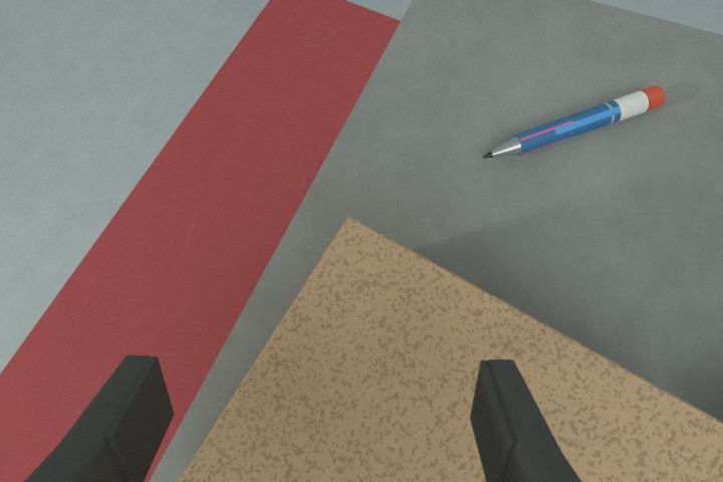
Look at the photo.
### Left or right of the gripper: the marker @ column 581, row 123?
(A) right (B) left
(A)

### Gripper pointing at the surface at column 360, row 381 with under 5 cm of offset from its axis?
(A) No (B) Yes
(B)

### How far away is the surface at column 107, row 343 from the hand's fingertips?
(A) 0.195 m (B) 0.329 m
(A)

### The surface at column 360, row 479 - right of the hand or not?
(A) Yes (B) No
(A)

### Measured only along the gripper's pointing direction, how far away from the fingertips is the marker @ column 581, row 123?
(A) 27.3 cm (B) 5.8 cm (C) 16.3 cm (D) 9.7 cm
(C)

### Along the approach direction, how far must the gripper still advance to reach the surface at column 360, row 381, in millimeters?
30 mm

